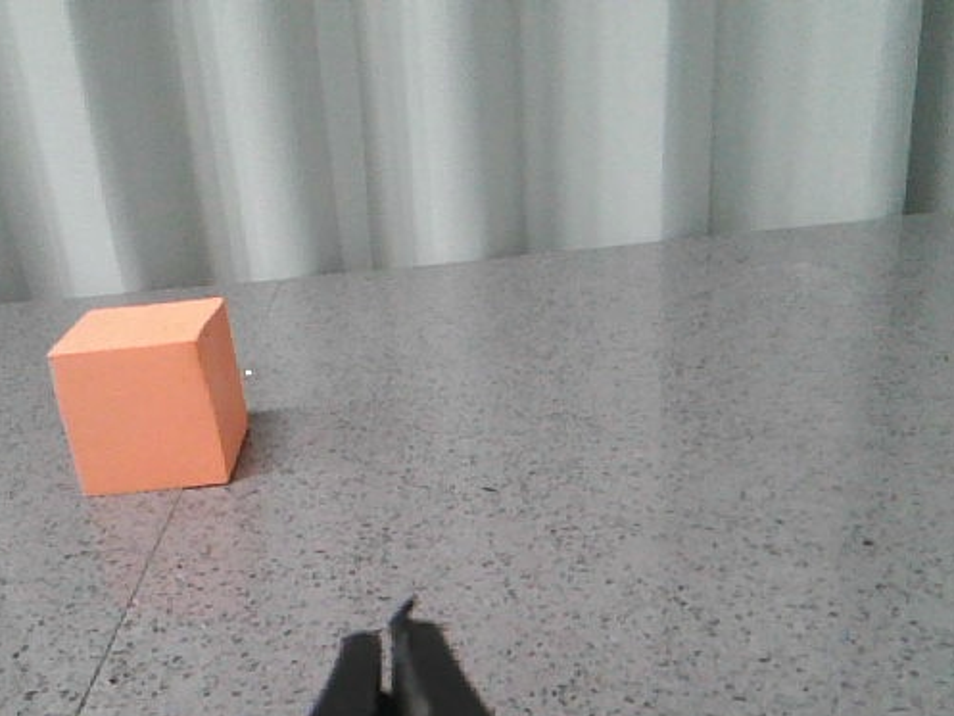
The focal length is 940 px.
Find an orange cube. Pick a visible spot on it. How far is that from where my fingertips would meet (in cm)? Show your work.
Where the fingertips would meet: pixel (400, 697), depth: about 11.7 cm
Orange cube: pixel (144, 375), depth: about 36.9 cm
Forward = object depth - fingertip depth = 36.9 - 11.7 = 25.2 cm
Right of the fingertips: about -9.3 cm
Down from the fingertips: about -5.7 cm
Straight-line distance = sqrt(forward^2 + right^2 + down^2) = sqrt(25.2^2 + (-9.3)^2 + (-5.7)^2) = 27.5 cm
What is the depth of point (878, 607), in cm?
26.9
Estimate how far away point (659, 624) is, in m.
0.272
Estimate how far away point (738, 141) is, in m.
0.676
